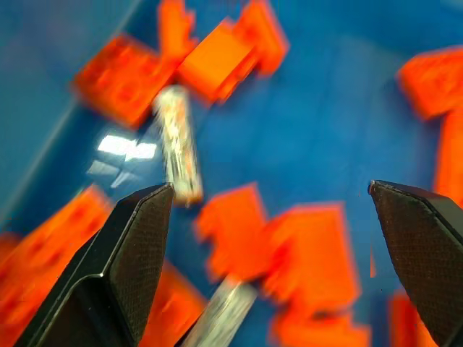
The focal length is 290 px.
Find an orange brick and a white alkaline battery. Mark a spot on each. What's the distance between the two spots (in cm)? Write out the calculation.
Orange brick: pixel (119, 82), depth ≈ 12.4 cm
White alkaline battery: pixel (171, 105), depth ≈ 12.8 cm
Difference in the image plane ≈ 2.4 cm
Depth difference = 12.8 - 12.4 = 0.4 cm
Total distance = sqrt(difference in the image plane^2 + depth difference^2) = sqrt(2.4^2 + 0.4^2) = 2.4 cm
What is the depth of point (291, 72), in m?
0.158
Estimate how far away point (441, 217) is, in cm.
6.8
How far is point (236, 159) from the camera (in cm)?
13.3
